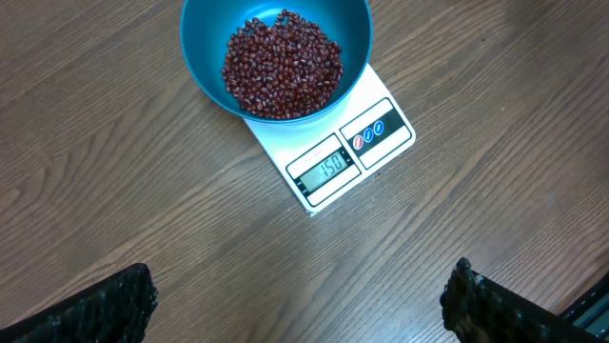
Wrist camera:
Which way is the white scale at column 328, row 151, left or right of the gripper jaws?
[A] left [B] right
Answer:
[B]
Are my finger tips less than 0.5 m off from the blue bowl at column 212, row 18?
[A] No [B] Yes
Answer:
[B]
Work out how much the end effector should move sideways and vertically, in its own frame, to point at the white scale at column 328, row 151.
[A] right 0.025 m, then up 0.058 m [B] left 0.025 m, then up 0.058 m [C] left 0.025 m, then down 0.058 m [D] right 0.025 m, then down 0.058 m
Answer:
[D]
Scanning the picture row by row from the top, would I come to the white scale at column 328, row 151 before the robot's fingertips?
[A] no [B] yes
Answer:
[B]
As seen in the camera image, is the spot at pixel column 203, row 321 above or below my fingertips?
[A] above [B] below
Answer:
[B]
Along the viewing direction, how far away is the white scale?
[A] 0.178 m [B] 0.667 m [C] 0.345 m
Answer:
[C]
